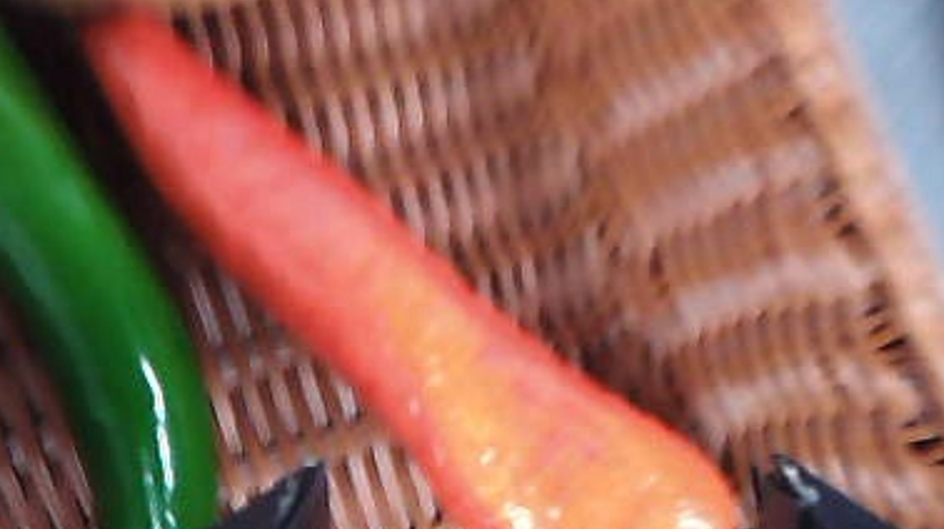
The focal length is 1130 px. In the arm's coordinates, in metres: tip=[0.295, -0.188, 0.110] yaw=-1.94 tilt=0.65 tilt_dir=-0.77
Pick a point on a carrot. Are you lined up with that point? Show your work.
Carrot: at (593, 505)
Going straight down, the gripper lands at: (416, 513)
Gap right in the image ≈ 0.023 m
Gap up in the image ≈ 0.000 m
Image right, in the arm's axes = (cos(yaw), sin(yaw)) = (cos(-1.94), sin(-1.94)) = (-0.361, -0.933)
Image up, in the arm's axes = (-sin(yaw), cos(yaw)) = (0.933, -0.361)
Move = gap right * image right + gap up * image up = 0.023 * (-0.361, -0.933) + 0.000 * (0.933, -0.361) = (-0.008, -0.021) m
New position = tip + move = (0.295, -0.188) + (-0.008, -0.021) = (0.287, -0.209) m
Length of the move = sqrt((-0.008)^2 + (-0.021)^2) = 0.022 m
Lined up (within 0.02 m)? 0.022 >= 0.02, so no
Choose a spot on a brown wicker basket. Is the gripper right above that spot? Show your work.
Brown wicker basket: at (575, 61)
Going straight down, the gripper lands at: (416, 513)
Gap right in the image ≈ 0.029 m
Gap up in the image ≈ 0.091 m
Image right, in the arm's axes = (cos(yaw), sin(yaw)) = (cos(-1.94), sin(-1.94)) = (-0.361, -0.933)
Image up, in the arm's axes = (-sin(yaw), cos(yaw)) = (0.933, -0.361)
Move = gap right * image right + gap up * image up = 0.029 * (-0.361, -0.933) + 0.091 * (0.933, -0.361) = (0.074, -0.060) m
New position = tip + move = (0.295, -0.188) + (0.074, -0.060) = (0.369, -0.248) m
Length of the move = sqrt(0.074^2 + (-0.060)^2) = 0.095 m
Lined up (within 0.02 m)? 0.095 >= 0.02, so no
